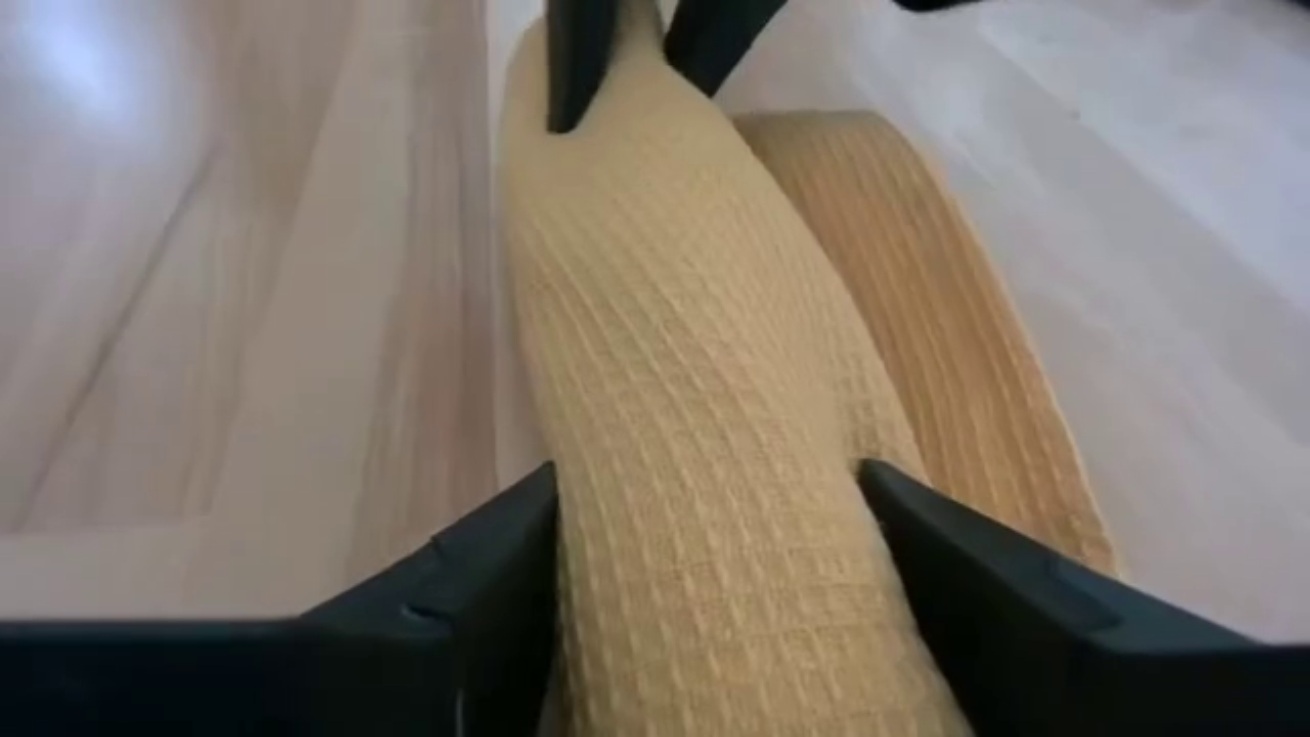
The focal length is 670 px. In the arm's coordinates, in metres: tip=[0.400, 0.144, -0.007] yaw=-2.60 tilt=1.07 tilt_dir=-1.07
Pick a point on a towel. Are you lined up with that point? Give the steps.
Towel: pixel (696, 369)
Spot straight below the gripper: (721, 486)
Offset right in the picture ≈ -0.007 m
Offset up in the picture ≈ 0.005 m
Picture right, in the arm's axes = (cos(yaw), sin(yaw)) = (cos(-2.60), sin(-2.60)) = (-0.857, -0.516)
Picture up, in the arm's axes = (-sin(yaw), cos(yaw)) = (0.516, -0.857)
Move = offset right · picture right + offset up · picture up = -0.007 · (-0.857, -0.516) + 0.005 · (0.516, -0.857) = (0.009, -0.001) m
Goal = tip + move = (0.400, 0.144) + (0.009, -0.001) = (0.409, 0.143) m
Length of the move = √(0.009² + (-0.001)²) = 0.009 m
Lined up (within 0.02 m)? 0.009 < 0.02, so yes
